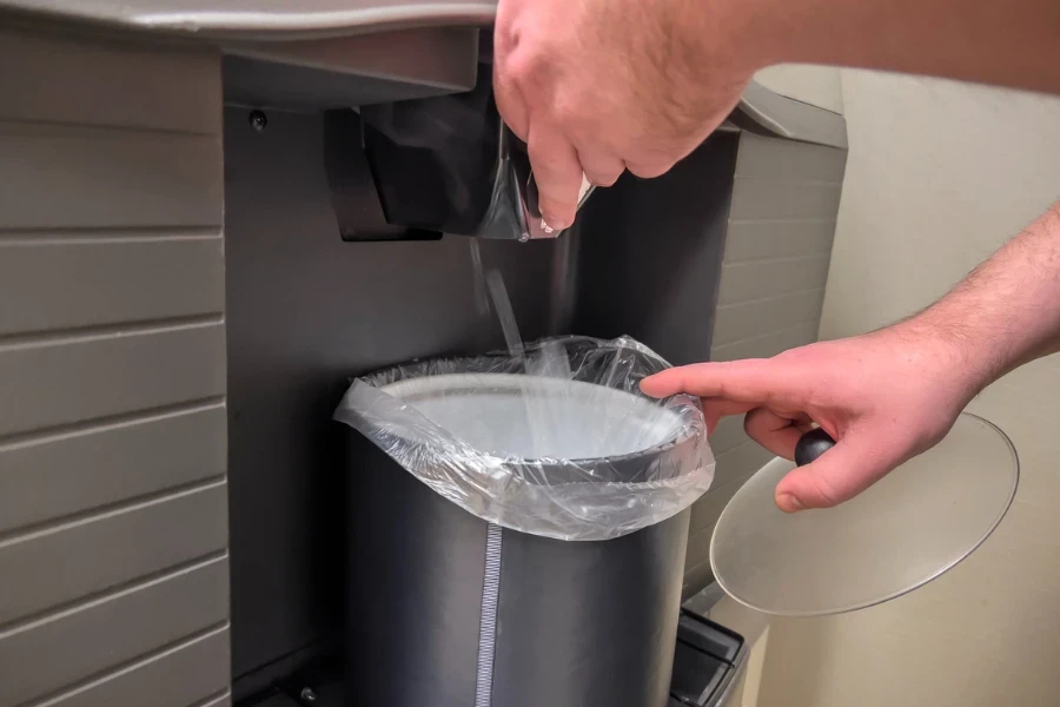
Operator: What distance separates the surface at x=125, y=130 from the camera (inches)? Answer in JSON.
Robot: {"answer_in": 14.3}
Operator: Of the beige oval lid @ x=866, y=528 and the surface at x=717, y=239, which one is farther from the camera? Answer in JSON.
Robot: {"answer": "surface at x=717, y=239"}
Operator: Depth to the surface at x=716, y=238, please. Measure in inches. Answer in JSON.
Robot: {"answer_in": 25.7}
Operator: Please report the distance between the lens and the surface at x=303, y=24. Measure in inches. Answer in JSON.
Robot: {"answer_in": 14.6}
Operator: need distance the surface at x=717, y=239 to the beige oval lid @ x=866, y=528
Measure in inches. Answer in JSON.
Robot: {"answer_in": 8.0}
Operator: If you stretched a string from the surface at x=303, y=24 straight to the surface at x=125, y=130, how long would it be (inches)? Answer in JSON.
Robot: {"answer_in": 2.9}
